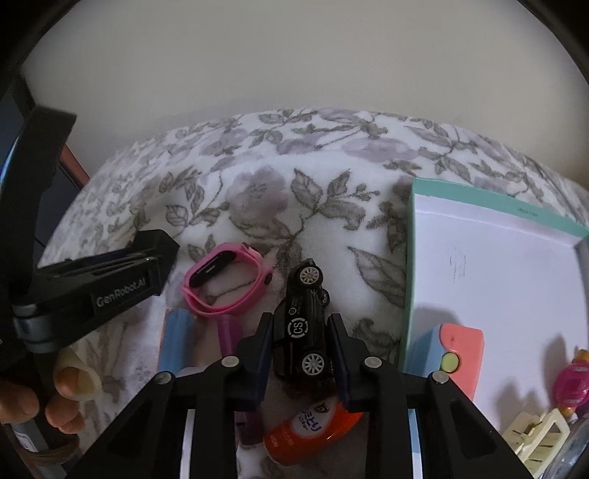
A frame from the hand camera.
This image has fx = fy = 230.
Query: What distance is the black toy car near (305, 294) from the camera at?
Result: 10.9cm
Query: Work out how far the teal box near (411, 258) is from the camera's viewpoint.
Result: 11.4cm
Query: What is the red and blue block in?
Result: The white open container
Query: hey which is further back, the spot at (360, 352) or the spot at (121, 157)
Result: the spot at (121, 157)
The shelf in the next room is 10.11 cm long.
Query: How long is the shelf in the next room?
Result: The shelf in the next room is 10.11 cm long.
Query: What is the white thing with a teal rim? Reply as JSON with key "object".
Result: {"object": "open box"}
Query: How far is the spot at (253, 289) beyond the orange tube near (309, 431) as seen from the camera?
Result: 5.4cm
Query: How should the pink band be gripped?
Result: Gently, by its rim
